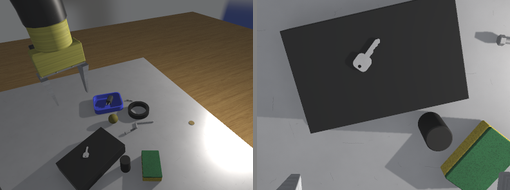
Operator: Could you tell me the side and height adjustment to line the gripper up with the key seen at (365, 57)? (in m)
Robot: left: 0.018; up: 0.011
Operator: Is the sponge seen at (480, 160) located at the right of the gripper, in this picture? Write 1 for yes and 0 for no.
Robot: 1
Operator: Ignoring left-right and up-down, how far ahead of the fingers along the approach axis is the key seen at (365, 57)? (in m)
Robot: 0.248
